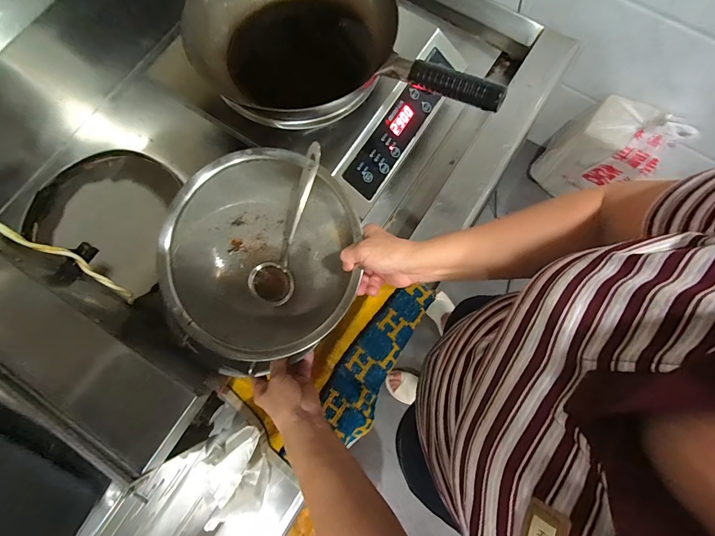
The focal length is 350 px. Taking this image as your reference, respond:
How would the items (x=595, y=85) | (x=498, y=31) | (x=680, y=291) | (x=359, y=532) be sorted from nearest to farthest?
(x=680, y=291)
(x=359, y=532)
(x=498, y=31)
(x=595, y=85)

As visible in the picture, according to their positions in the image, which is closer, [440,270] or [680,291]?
[680,291]

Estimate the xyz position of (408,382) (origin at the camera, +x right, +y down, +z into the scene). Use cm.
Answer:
(17.5, 39.0, 119.8)

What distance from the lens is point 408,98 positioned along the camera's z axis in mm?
578

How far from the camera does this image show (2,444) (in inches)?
12.92

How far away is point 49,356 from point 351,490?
70.9 centimetres

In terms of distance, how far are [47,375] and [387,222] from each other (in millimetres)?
726

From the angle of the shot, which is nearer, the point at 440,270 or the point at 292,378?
the point at 440,270

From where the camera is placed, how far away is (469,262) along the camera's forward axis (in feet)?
1.293

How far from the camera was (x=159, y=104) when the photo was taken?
2.163 feet

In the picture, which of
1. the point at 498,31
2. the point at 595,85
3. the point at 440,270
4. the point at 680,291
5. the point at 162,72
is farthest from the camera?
the point at 595,85

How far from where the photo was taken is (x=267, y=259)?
0.545 meters

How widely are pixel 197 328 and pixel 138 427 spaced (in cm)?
12.8

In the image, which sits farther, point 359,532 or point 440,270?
point 440,270

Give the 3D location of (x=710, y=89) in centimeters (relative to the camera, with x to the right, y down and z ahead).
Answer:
(94.0, -47.5, 93.9)

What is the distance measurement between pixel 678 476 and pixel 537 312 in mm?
105

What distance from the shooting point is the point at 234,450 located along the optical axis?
46.9cm

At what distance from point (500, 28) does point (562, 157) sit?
645 millimetres

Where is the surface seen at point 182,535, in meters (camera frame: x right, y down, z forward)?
(-0.265, 0.405, 0.534)

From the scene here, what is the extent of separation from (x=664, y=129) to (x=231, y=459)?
4.367 feet

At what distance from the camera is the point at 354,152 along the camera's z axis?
54.4cm

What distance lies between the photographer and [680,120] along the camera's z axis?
1.012m

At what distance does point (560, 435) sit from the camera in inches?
7.70
